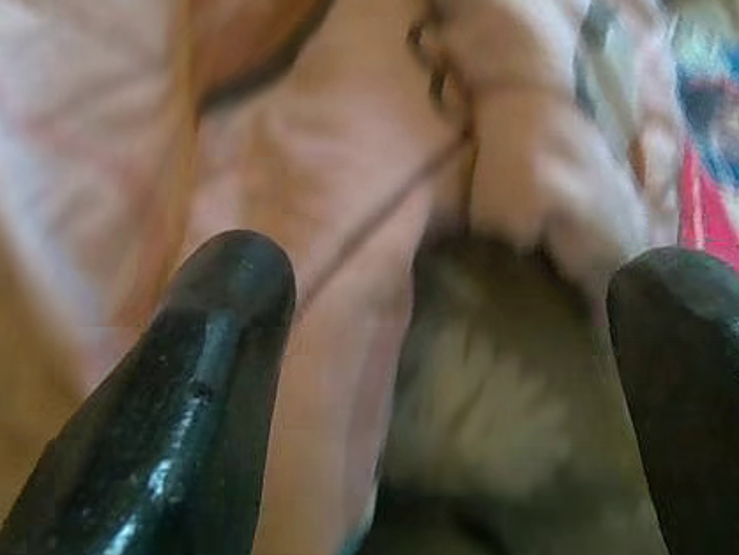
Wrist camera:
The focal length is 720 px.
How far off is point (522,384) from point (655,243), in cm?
7.3 centimeters

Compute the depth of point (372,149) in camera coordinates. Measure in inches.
8.4 inches

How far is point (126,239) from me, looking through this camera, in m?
0.239 meters

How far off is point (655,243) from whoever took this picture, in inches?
9.2 inches

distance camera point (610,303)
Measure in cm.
10.7 centimeters

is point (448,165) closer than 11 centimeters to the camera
no

